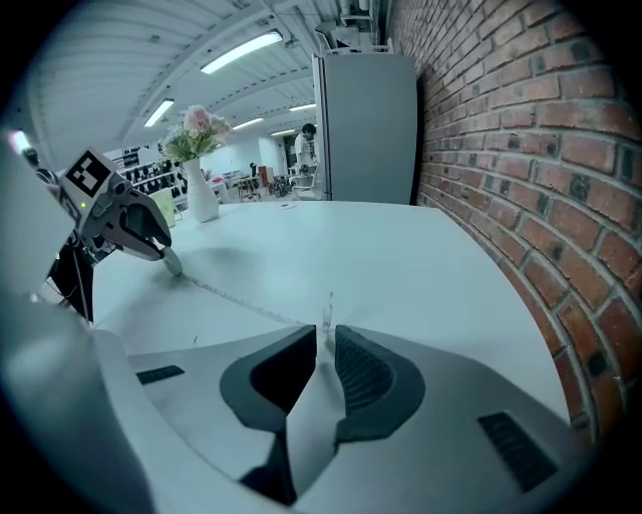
Say whether the spot at pixel (286, 155) sits closer to the lens than the tape at (242, 300) does. Answer: No
Of the spot at pixel (455, 302) and the spot at pixel (274, 161), is the latter farther from the camera? Answer: Yes
For this image, determine the depth of the spot at pixel (403, 282). [centimeters] Use a full sentence. Answer: The spot at pixel (403, 282) appears at a camera distance of 16.2 cm.
